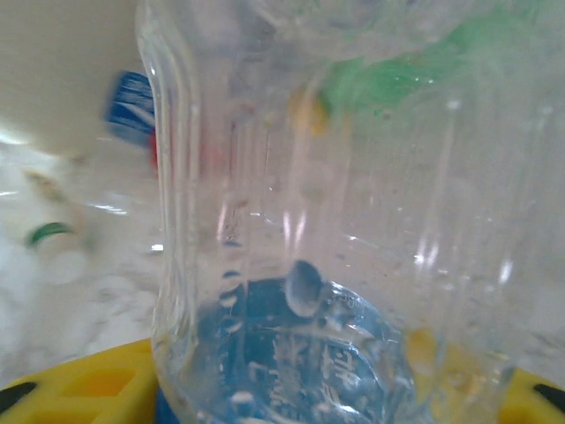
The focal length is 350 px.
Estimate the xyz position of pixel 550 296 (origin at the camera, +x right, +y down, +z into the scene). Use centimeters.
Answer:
(13.3, 4.0, 17.1)

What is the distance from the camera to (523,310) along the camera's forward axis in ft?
0.572

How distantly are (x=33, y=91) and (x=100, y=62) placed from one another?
6.5 cm

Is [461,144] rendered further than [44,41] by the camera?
No

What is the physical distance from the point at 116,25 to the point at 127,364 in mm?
374

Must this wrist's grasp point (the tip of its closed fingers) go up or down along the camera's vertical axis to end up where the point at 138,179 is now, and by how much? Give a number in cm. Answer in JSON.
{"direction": "up", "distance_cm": 7.1}

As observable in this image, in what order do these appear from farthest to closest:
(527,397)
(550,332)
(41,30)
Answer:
1. (41,30)
2. (550,332)
3. (527,397)

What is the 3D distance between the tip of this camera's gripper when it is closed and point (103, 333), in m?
0.286

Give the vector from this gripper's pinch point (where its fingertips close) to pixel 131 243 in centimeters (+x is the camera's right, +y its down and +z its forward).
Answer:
(-14.3, -0.9, 23.6)

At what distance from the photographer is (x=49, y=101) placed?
0.329m

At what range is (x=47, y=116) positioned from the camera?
340mm

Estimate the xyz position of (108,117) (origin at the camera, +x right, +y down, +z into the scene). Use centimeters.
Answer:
(-14.7, -8.3, 29.2)

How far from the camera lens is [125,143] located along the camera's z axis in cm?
37.5

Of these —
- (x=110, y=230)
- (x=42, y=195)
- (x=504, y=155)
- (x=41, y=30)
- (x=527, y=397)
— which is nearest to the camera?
(x=527, y=397)

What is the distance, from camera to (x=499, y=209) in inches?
7.45

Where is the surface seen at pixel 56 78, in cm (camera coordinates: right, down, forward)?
(-20.9, -12.6, 31.7)

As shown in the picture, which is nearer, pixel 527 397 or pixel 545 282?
pixel 527 397

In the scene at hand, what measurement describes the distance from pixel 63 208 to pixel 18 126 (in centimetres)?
10.0

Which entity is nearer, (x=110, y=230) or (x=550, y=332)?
(x=550, y=332)

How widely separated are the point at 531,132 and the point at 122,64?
36.2 centimetres

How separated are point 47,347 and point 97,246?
0.375 feet

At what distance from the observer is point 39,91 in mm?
317

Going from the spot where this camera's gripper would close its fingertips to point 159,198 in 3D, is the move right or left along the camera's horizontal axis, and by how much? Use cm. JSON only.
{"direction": "left", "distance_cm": 11.6}

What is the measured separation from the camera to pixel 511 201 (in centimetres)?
18.7

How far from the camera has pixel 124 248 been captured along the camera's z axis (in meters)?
0.332

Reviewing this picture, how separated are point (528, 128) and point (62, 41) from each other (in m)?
0.367

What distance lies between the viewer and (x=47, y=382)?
6.4 cm
